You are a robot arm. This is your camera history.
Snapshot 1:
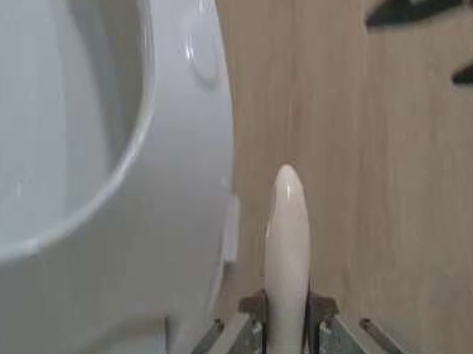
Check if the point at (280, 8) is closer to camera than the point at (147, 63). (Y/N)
N
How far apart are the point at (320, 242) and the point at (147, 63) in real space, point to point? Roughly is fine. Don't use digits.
Thirty-nine centimetres
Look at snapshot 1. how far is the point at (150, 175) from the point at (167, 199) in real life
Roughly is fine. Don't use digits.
Two centimetres
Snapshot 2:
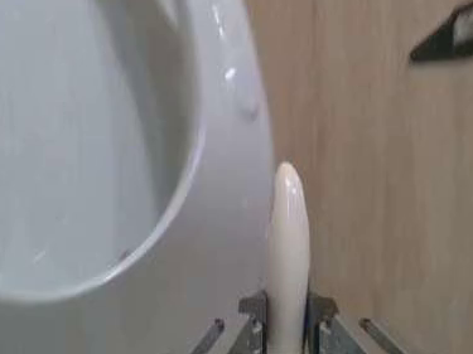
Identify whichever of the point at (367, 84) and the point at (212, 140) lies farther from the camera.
The point at (367, 84)
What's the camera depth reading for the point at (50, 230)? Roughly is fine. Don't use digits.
Thirty-one centimetres
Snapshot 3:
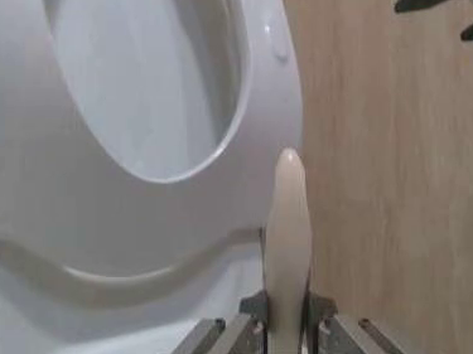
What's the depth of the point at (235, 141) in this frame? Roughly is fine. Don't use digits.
Forty centimetres
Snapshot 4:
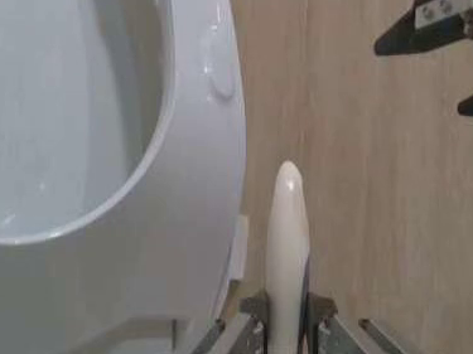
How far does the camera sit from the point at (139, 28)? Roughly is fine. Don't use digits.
Thirty-seven centimetres
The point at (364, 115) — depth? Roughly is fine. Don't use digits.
Sixty-two centimetres
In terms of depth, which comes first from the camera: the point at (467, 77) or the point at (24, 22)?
The point at (24, 22)
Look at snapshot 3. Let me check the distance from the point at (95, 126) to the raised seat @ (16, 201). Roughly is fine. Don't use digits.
Thirteen centimetres
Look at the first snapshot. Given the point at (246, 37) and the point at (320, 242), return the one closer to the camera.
The point at (320, 242)
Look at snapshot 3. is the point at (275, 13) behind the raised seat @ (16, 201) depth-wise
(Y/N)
Y
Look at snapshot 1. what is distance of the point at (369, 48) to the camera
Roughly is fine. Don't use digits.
Sixty centimetres
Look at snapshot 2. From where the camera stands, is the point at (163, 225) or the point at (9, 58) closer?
The point at (163, 225)
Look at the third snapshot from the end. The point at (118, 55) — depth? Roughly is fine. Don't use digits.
Thirty-seven centimetres
